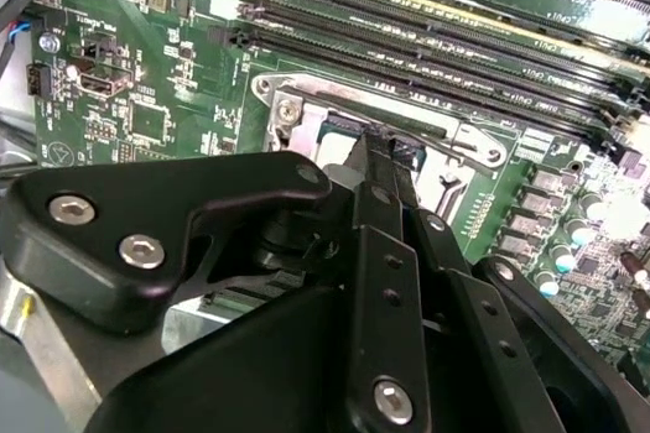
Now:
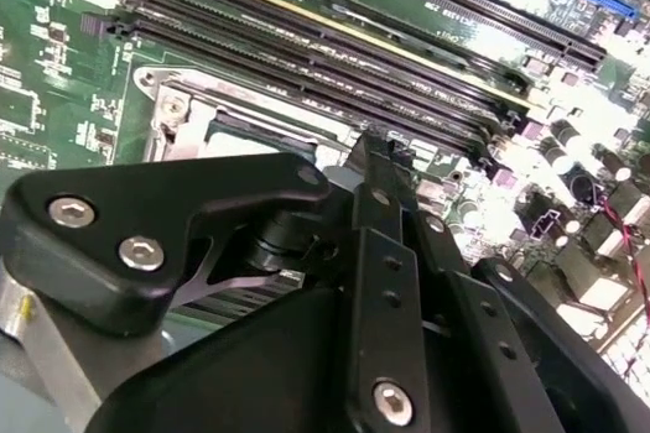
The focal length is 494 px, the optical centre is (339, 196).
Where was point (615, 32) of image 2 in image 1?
out of view
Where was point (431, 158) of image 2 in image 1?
[546, 149]
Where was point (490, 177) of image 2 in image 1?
[616, 162]
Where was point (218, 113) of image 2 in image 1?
[329, 114]
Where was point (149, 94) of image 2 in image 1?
[265, 101]
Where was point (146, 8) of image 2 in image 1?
[263, 18]
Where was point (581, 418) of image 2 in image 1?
on the gripper
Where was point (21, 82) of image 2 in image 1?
[155, 98]
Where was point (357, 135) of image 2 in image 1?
[467, 127]
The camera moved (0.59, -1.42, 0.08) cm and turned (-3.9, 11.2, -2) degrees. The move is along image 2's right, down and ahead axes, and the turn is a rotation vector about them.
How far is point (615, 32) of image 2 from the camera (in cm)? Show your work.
Match in image 1: out of view, so can't triangulate
Depth: about 17.3 cm
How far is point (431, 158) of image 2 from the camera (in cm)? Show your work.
Match in image 1: (546, 149)
Lens distortion: small
With the camera's turn undone = (546, 149) rotated by (3.9, -11.2, 2) degrees = (443, 124)
Disparity in y = 124 - 158 = -34 px
Pixels from centre = 124 - 196 = -72 px
Depth = (focal length * move down - pixels from centre * move ahead) / disparity = (494 * (-1.42) - (-72) * 0.08) / (-34) = (-701.48 - (-5.76)) / (-34) = -695.72 / (-34) = 20.5 cm
